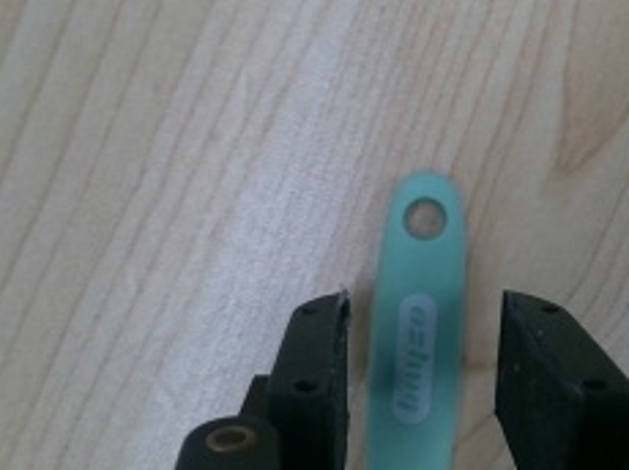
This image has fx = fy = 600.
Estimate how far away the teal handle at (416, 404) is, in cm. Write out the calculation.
Physical span: about 1.7 cm
Opposite edges: (370, 403), (457, 406)
Span in the image = sqrt((457 - 370)^2 + (406 - 403)^2) = 87 px
Distance from the camera = focal length * physical span / span in the image = 600 * 1.7 / 87 = 11.7 cm
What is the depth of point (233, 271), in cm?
12.0
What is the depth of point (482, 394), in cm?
12.0
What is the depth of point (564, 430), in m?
0.074
